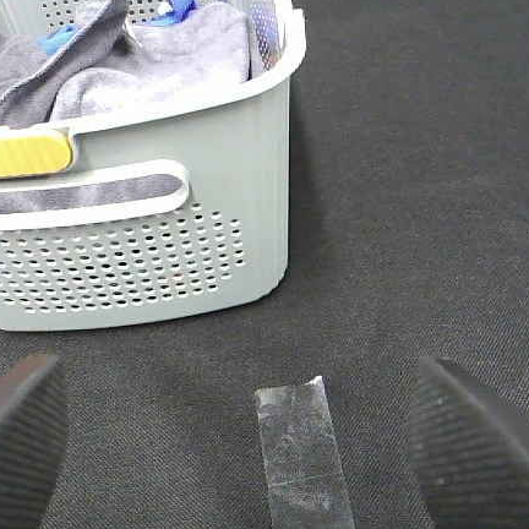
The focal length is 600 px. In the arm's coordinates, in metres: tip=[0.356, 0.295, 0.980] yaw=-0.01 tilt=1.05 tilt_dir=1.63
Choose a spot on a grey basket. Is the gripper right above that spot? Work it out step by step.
Grey basket: at (121, 255)
Spot straight below the gripper: below the image
Offset right in the image: about -0.087 m
Offset up in the image: about 0.174 m
Image right, in the arm's axes = (cos(yaw), sin(yaw)) = (cos(-0.01), sin(-0.01)) = (1.000, -0.010)
Image up, in the arm's axes = (-sin(yaw), cos(yaw)) = (0.010, 1.000)
Move = offset right * image right + offset up * image up = -0.087 * (1.000, -0.010) + 0.174 * (0.010, 1.000) = (-0.085, 0.175) m
Goal = tip + move = (0.356, 0.295) + (-0.085, 0.175) = (0.271, 0.470) m
Length of the move = sqrt((-0.085)^2 + 0.175^2) = 0.195 m
Lined up (within 0.02 m)? 0.195 >= 0.02, so no
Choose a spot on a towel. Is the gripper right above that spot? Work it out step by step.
Towel: at (143, 85)
Spot straight below the gripper: below the image
Offset right in the image: about -0.087 m
Offset up in the image: about 0.328 m
Image right, in the arm's axes = (cos(yaw), sin(yaw)) = (cos(-0.01), sin(-0.01)) = (1.000, -0.010)
Image up, in the arm's axes = (-sin(yaw), cos(yaw)) = (0.010, 1.000)
Move = offset right * image right + offset up * image up = -0.087 * (1.000, -0.010) + 0.328 * (0.010, 1.000) = (-0.084, 0.329) m
Goal = tip + move = (0.356, 0.295) + (-0.084, 0.329) = (0.272, 0.624) m
Length of the move = sqrt((-0.084)^2 + 0.329^2) = 0.340 m
Lined up (within 0.02 m)? 0.340 >= 0.02, so no
